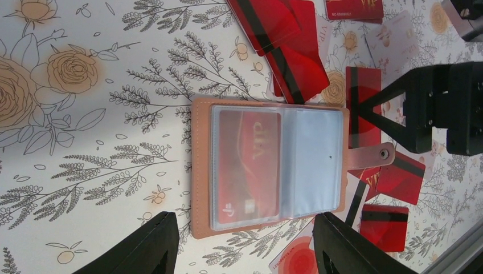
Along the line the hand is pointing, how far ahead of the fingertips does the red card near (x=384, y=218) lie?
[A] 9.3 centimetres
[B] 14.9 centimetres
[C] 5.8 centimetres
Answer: B
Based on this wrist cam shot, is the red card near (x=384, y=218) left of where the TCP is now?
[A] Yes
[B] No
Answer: B
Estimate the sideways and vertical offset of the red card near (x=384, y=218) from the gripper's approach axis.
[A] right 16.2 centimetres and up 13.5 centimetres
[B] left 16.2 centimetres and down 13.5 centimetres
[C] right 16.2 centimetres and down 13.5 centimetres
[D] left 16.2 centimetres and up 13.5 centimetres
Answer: C
